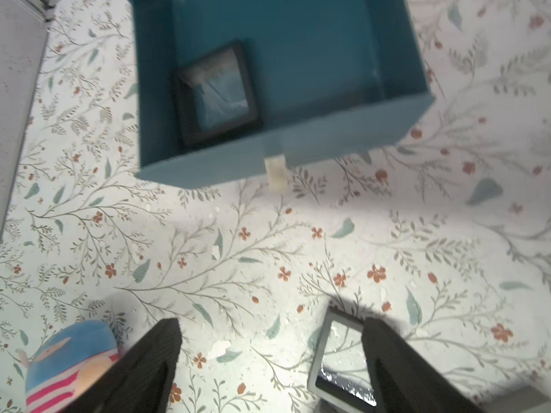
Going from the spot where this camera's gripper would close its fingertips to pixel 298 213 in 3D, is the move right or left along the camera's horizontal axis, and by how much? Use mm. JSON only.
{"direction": "right", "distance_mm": 27}

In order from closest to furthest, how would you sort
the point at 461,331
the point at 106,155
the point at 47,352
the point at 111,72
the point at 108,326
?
1. the point at 461,331
2. the point at 47,352
3. the point at 108,326
4. the point at 106,155
5. the point at 111,72

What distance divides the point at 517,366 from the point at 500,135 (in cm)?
19.1

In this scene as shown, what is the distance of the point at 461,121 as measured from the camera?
23.6 centimetres

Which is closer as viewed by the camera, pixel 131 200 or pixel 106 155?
pixel 131 200

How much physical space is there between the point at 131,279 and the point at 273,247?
0.195 metres

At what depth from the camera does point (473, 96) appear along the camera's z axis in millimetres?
237

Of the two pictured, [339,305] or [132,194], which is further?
[132,194]

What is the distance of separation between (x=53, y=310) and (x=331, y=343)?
38.0cm

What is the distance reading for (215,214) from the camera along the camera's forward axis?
0.284 metres

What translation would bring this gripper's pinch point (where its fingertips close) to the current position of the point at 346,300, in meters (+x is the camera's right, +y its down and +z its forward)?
(0.073, 0.040, 0.141)

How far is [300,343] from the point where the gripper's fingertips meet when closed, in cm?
16.9

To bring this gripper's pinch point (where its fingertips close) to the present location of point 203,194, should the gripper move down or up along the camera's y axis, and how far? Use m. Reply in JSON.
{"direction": "up", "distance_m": 0.063}

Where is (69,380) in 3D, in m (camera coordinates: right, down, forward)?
(-0.202, 0.159, 0.223)

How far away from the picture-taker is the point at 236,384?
0.249 meters

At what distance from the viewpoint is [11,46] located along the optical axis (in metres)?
0.437

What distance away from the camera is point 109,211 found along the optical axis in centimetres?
32.3

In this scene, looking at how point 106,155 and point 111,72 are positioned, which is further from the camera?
point 111,72

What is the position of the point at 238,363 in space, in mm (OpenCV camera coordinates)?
(-40, 158, 252)

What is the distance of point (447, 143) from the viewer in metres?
0.236

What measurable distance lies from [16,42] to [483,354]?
2.793 ft

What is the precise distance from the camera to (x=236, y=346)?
0.255m

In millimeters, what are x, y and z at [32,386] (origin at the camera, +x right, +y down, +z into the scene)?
(-240, 166, 225)

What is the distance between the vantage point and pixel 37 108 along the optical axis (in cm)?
39.5

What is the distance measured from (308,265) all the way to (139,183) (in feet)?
0.829

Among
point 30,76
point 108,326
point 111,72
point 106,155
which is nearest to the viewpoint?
point 108,326

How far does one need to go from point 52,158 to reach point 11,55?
0.268m
